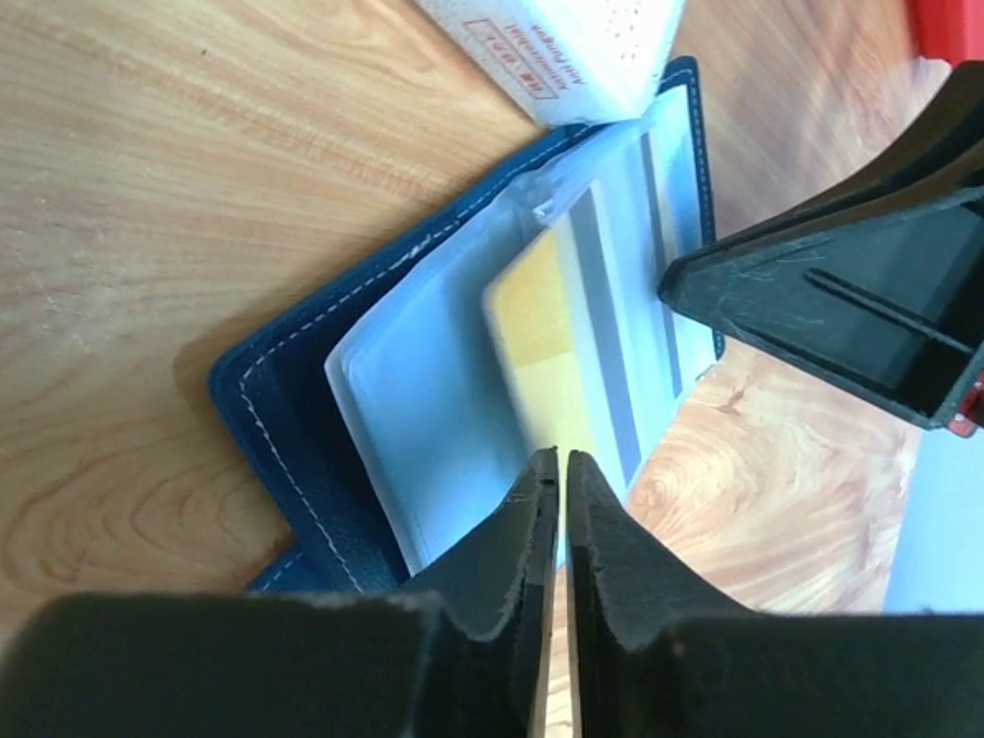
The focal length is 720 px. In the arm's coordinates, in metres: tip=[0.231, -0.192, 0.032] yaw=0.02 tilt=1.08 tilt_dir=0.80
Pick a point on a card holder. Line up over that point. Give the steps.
Card holder: at (274, 399)
Going straight down, the gripper lands at: (498, 448)
Error right in the picture ~ -0.050 m
Error up in the picture ~ 0.020 m
Picture right, in the arm's axes = (cos(yaw), sin(yaw)) = (cos(0.02), sin(0.02)) = (1.000, 0.020)
Picture up, in the arm's axes = (-sin(yaw), cos(yaw)) = (-0.020, 1.000)
Move = error right * picture right + error up * picture up = -0.050 * (1.000, 0.020) + 0.020 * (-0.020, 1.000) = (-0.050, 0.019) m
Target = tip + move = (0.231, -0.192) + (-0.050, 0.019) = (0.181, -0.173) m
Distance to move = sqrt((-0.050)**2 + 0.019**2) = 0.053 m
Lined up before the move (within 0.02 m)? 0.053 >= 0.02, so no
